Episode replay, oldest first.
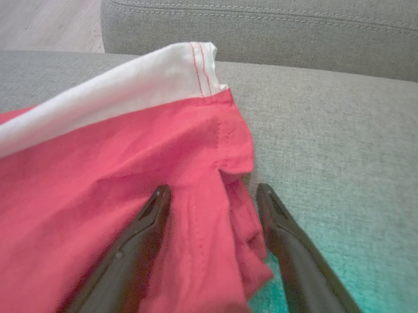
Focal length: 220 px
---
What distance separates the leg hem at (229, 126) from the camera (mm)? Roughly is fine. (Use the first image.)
The depth of the leg hem at (229, 126) is 112 mm.
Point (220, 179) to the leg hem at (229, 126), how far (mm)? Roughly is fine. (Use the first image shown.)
In the real scene, point (220, 179) and the leg hem at (229, 126) are separated by 31 mm, point to point.
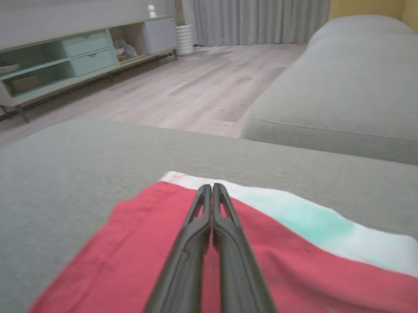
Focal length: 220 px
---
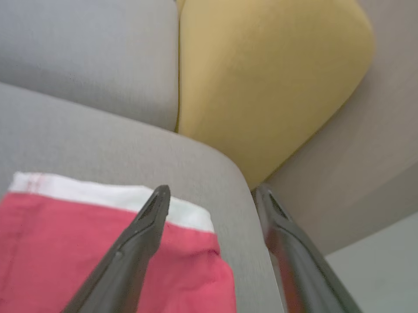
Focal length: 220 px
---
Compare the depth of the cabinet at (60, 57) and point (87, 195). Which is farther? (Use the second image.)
From the camera's viewpoint, the farther of the cabinet at (60, 57) and point (87, 195) is the cabinet at (60, 57).
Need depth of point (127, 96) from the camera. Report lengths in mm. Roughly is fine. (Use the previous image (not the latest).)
Point (127, 96) sits 1819 mm from the camera.
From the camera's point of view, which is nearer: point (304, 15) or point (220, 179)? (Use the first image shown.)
Between point (304, 15) and point (220, 179), the lens is nearest to point (220, 179).
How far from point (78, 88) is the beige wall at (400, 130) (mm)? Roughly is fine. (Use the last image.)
The vector from the beige wall at (400, 130) to point (78, 88) has a length of 617 mm.
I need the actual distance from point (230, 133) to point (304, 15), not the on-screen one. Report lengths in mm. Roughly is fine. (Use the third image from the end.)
As the crow flies, point (230, 133) to point (304, 15) is 195 mm.
